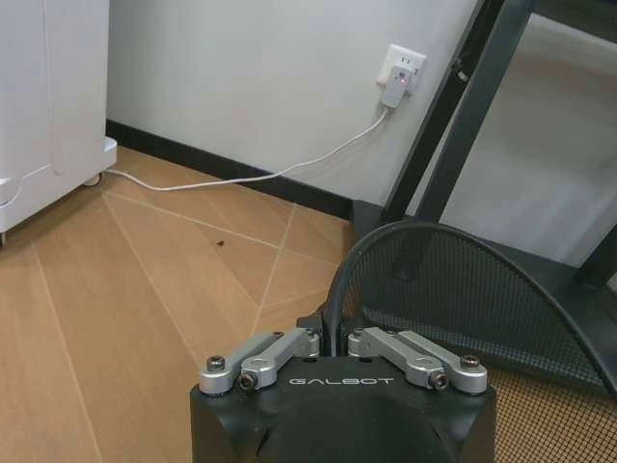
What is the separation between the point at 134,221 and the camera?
0.758 metres

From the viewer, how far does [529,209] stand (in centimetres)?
97.7

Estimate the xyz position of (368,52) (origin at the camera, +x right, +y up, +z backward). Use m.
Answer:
(0.132, 0.409, -0.837)

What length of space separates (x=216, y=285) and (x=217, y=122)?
0.473 meters

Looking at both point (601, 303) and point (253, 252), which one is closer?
point (253, 252)

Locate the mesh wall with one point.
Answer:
(454, 300)

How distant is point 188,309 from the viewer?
0.609 m

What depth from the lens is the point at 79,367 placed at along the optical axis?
1.556 ft

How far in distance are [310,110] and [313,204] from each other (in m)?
0.243

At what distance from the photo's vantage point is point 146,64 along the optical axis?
902mm

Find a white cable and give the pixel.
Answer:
[258,178]

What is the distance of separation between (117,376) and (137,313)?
0.366ft

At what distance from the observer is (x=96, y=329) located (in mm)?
528

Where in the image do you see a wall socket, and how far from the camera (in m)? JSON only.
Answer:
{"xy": [404, 58], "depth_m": 0.824}

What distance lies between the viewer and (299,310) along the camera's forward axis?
0.683 m

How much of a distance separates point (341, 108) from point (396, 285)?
45.6 cm

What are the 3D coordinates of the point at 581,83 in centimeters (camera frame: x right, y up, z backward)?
(59.5, 33.6, -82.1)

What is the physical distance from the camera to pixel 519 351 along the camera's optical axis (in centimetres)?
63.5

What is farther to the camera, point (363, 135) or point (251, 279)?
point (363, 135)
